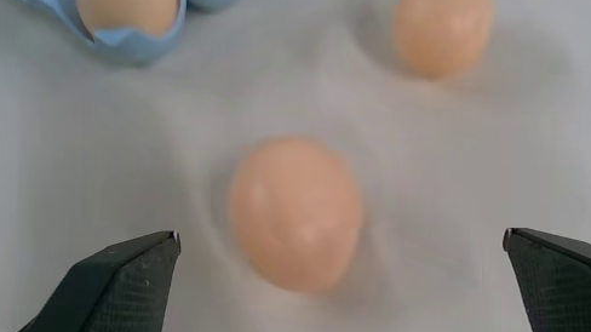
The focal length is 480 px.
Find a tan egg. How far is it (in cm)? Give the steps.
Location: (443, 15)
Endpoints: (394, 19), (492, 19)
Apparent size = 492 - 394 = 98 px
Physical size ≈ 3.7 cm
Distance from the camera = focal length · physical size / apparent size = 480 · 3.7 / 98 = 18.1 cm
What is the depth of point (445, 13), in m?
0.176
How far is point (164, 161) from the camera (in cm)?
17.9
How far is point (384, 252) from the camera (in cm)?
15.1
